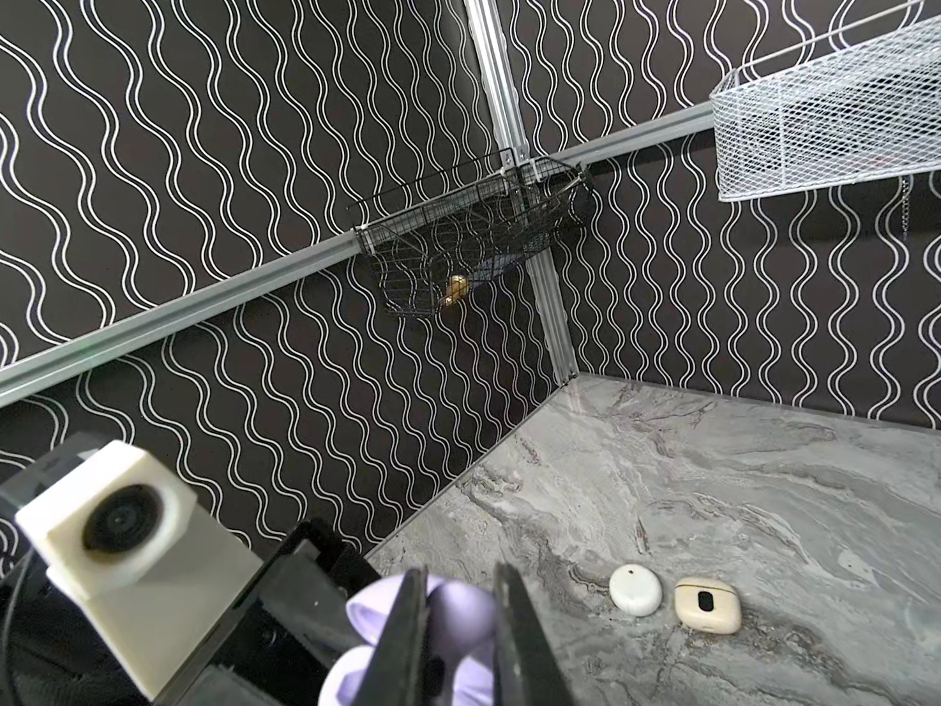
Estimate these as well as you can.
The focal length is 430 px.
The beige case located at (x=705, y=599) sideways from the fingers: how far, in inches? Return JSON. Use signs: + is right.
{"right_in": 9.0}
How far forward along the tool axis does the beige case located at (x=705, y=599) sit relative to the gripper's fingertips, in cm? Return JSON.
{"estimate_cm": 18.9}
